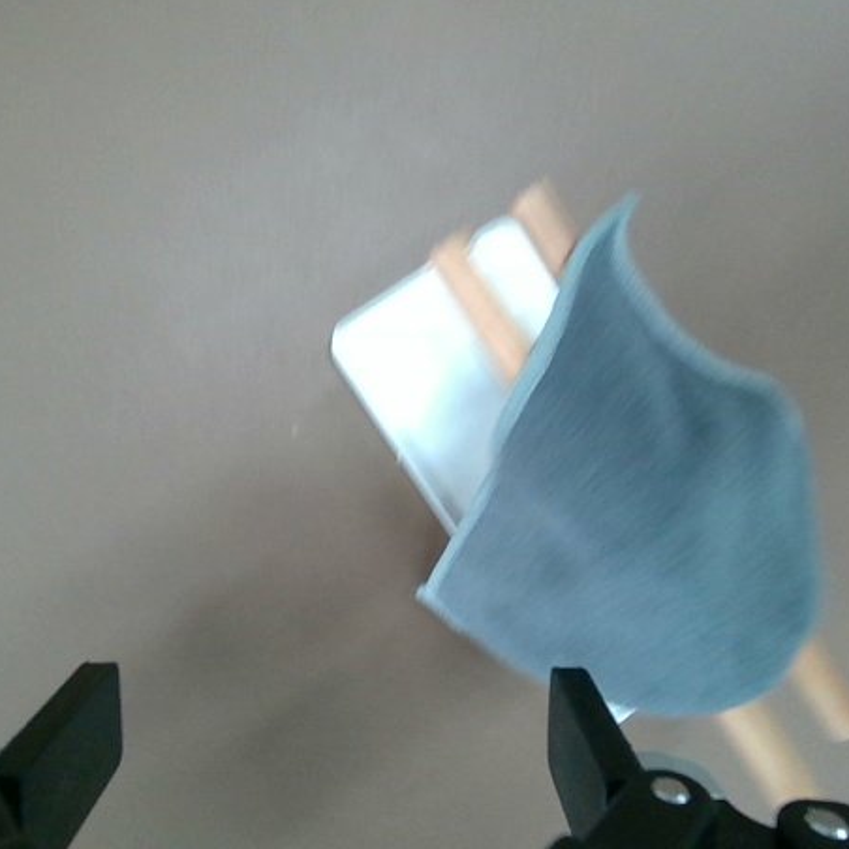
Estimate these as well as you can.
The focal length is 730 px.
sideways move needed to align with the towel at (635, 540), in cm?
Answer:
right 9 centimeters
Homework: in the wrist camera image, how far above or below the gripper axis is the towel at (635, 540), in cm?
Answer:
up 1 centimeter
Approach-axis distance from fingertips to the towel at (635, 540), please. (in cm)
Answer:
approximately 8 centimeters
